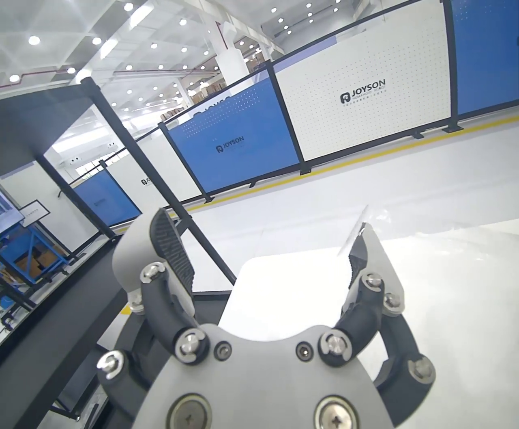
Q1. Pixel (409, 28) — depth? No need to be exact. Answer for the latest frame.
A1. Approximately 1.4 m.

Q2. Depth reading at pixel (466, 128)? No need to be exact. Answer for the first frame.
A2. 1.7 m from the camera.

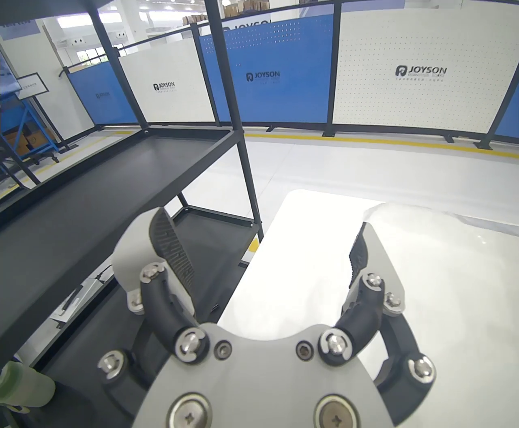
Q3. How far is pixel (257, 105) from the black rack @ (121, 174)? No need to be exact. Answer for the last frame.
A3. About 2.3 m apart.

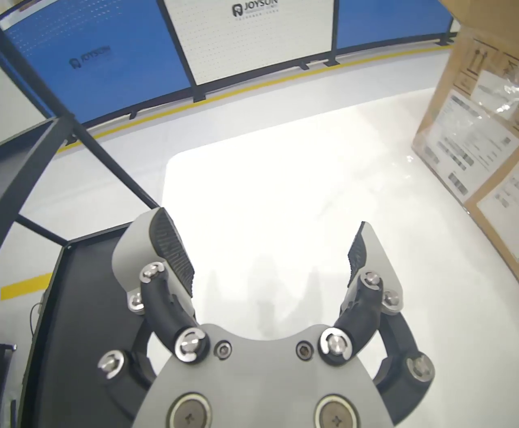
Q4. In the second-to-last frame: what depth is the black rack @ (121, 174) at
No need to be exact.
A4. The black rack @ (121, 174) sits about 0.4 m away.

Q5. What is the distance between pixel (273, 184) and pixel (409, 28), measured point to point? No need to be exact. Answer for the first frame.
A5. roughly 1.9 m

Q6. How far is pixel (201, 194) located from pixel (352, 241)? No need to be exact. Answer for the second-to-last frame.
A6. Somewhere around 1.5 m.

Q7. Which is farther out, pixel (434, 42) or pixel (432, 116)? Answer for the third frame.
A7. The more distant is pixel (434, 42).

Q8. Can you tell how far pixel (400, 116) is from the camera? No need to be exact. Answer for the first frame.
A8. About 1.8 m.

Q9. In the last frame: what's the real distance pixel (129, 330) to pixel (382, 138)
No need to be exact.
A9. Roughly 0.4 m.

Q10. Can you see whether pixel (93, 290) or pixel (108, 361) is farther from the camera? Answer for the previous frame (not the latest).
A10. Pixel (93, 290) is farther.

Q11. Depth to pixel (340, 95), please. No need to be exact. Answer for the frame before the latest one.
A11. Estimated at 1.9 m.

